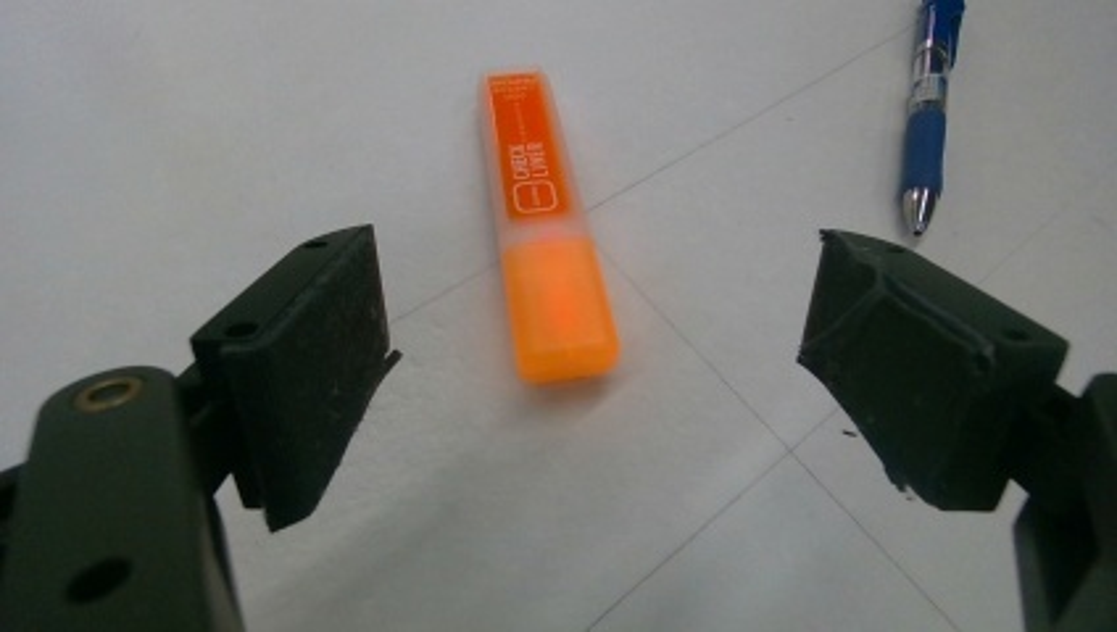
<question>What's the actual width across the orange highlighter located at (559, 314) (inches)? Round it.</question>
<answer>1 inch</answer>
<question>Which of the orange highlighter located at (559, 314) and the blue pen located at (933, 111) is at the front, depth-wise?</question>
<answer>The orange highlighter, I think.</answer>
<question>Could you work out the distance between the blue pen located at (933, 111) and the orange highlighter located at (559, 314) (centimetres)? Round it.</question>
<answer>Looks like 16 centimetres.</answer>
